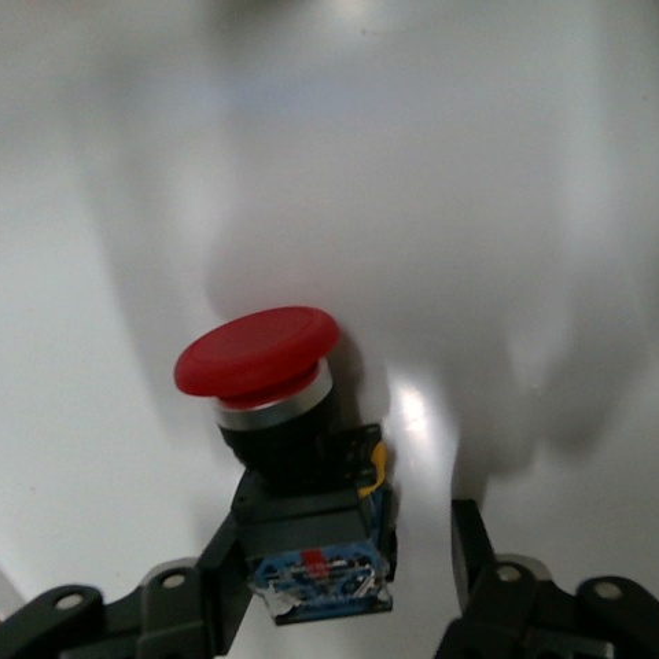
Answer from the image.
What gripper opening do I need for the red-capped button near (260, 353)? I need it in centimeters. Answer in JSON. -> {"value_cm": 3}
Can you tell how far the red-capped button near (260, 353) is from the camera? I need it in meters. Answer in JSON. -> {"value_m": 0.11}
